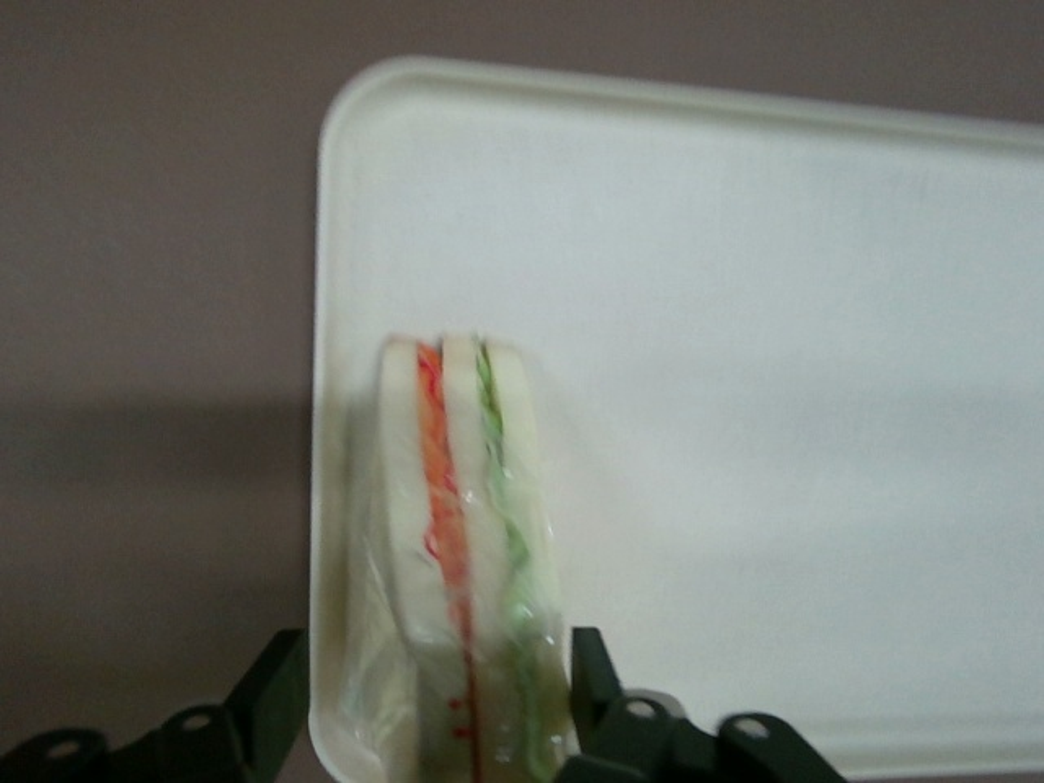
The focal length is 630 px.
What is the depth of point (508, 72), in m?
0.229
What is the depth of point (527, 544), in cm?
16.7
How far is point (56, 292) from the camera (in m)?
0.217
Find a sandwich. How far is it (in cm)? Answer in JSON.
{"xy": [465, 571], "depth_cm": 16.0}
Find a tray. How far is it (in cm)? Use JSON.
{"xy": [785, 328], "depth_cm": 25.0}
